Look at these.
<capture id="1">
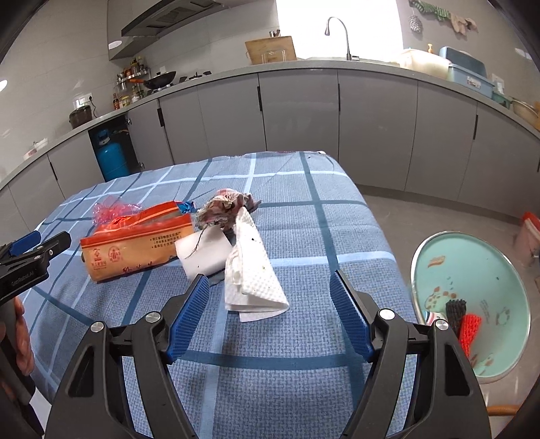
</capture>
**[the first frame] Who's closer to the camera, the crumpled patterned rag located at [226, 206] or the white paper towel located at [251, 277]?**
white paper towel

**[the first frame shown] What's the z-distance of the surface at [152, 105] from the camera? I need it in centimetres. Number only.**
122.9

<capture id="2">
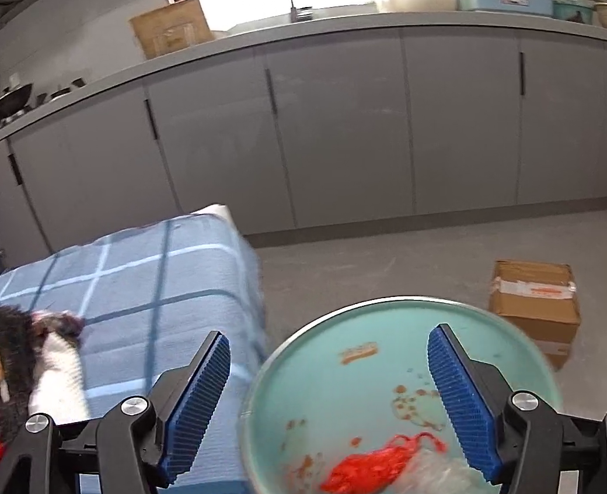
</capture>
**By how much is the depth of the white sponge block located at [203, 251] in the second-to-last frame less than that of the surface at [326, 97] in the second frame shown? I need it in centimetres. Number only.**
85.0

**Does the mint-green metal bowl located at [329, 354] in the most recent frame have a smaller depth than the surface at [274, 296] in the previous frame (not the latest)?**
no

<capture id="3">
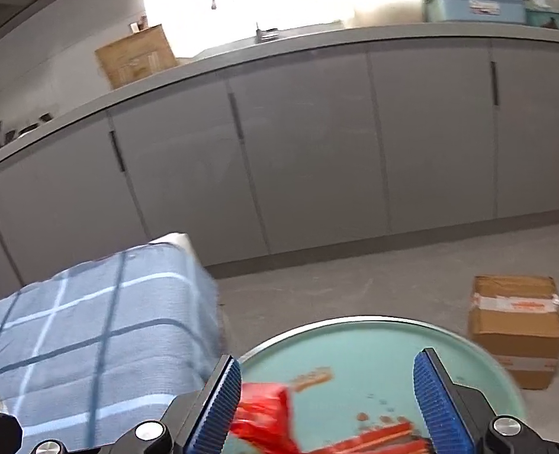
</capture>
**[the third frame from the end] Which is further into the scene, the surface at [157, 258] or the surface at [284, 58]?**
surface at [284, 58]

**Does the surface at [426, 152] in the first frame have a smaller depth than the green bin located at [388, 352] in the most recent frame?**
no

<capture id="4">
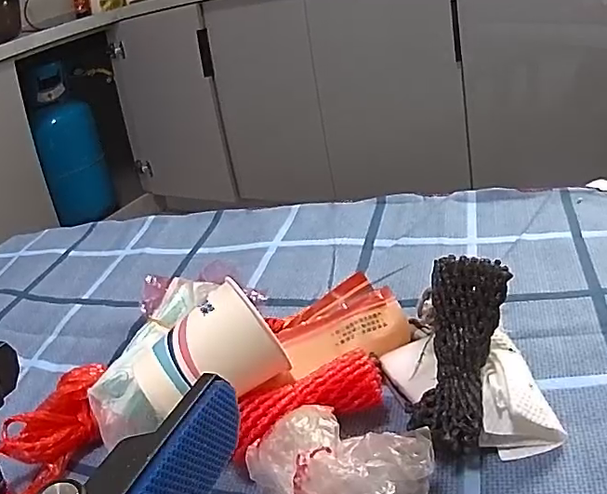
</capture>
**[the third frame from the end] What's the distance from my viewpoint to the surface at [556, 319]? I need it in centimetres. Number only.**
60.1

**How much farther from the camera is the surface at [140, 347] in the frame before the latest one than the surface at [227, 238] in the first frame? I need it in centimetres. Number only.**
9.0

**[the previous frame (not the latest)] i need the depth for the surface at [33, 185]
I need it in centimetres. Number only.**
122.2

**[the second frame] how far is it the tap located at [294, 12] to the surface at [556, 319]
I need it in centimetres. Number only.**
141.5

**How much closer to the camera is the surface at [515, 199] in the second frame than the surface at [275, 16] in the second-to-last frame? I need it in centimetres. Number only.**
26.6

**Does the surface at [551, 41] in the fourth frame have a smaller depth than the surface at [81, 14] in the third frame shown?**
yes

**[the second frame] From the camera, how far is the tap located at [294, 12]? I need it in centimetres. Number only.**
126.1

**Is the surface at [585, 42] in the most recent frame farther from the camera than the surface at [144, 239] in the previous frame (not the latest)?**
no

